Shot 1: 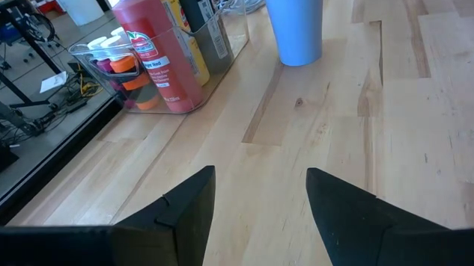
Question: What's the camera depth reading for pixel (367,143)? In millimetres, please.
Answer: Estimated at 211 millimetres.

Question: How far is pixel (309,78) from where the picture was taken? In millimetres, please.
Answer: That's 305 millimetres.

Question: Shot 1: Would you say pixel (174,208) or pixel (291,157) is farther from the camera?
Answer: I think pixel (291,157).

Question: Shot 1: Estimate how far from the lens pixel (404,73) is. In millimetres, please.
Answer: Close to 262 millimetres.

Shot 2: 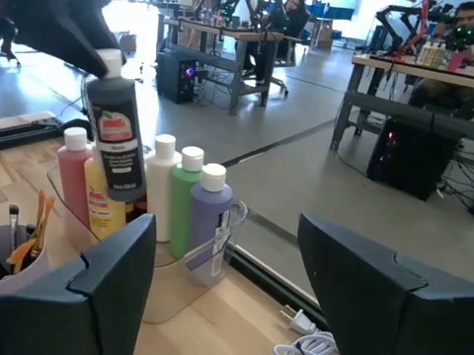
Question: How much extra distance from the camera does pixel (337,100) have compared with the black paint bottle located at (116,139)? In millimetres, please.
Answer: Depth difference is 4144 millimetres.

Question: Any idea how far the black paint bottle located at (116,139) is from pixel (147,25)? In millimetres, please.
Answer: Somewhere around 4967 millimetres.

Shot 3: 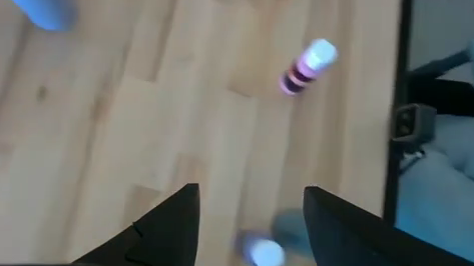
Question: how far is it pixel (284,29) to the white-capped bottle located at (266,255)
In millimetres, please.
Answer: ~306 millimetres

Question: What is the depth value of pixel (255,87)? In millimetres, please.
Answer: It's 430 millimetres away.

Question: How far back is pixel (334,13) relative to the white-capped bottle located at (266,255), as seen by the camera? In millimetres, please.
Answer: About 187 millimetres.

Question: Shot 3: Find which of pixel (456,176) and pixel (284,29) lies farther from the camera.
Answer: The more distant is pixel (456,176).

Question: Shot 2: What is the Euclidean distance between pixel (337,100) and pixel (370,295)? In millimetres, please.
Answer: They're about 4691 millimetres apart.

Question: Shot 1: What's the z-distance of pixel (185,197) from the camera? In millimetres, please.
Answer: 75 millimetres from the camera.

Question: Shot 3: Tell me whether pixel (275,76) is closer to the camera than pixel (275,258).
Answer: no

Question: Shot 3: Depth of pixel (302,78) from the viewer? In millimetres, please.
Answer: About 385 millimetres from the camera.

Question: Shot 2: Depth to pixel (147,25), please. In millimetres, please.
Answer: Its depth is about 4591 millimetres.

